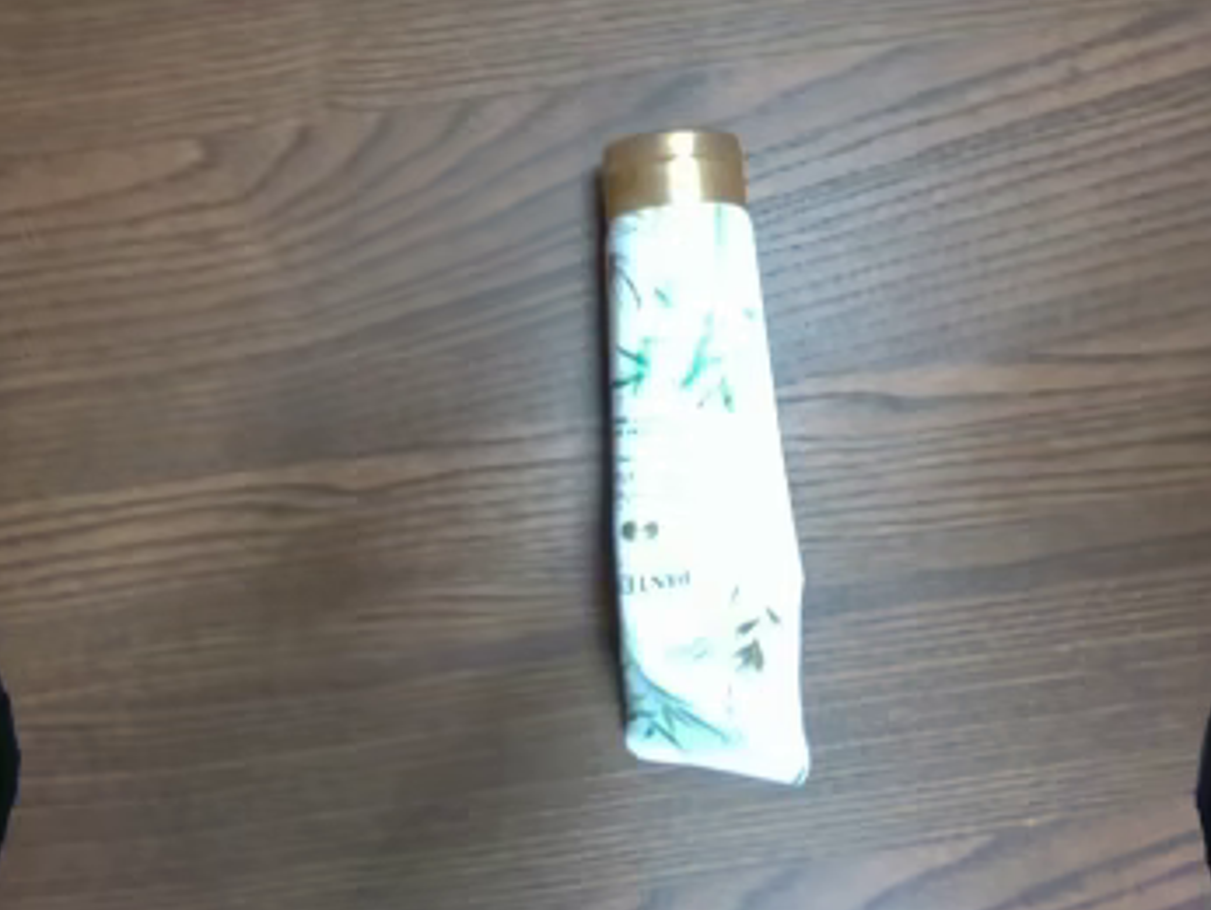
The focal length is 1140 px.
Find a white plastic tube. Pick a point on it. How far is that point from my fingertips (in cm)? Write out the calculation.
Where the fingertips would meet: at (574, 722), depth ≈ 9.5 cm
White plastic tube: at (701, 491), depth ≈ 35.6 cm
Forward = object depth - fingertip depth = 35.6 - 9.5 = 26.1 cm
Right of the fingertips ≈ 3.7 cm
Down from the fingertips ≈ 2.0 cm
Distance = sqrt(forward^2 + right^2 + down^2) = sqrt(26.1^2 + 3.7^2 + 2.0^2) = 26.4 cm
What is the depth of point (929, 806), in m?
0.386
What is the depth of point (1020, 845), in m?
0.385
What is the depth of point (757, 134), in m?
0.416
